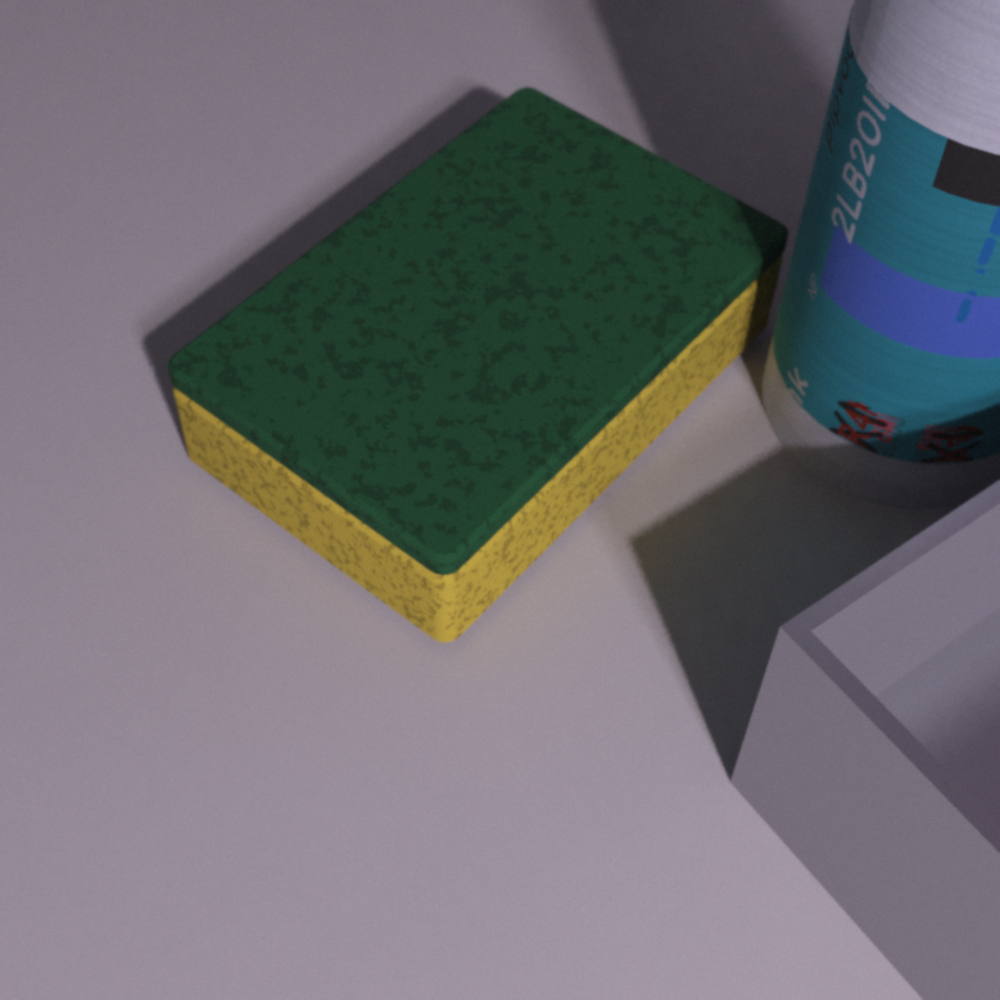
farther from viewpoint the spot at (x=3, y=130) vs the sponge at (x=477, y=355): The spot at (x=3, y=130).
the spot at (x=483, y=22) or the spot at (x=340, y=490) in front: The spot at (x=340, y=490).
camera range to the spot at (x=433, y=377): 11.2 inches.
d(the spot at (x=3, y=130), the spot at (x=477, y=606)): 7.1 inches.
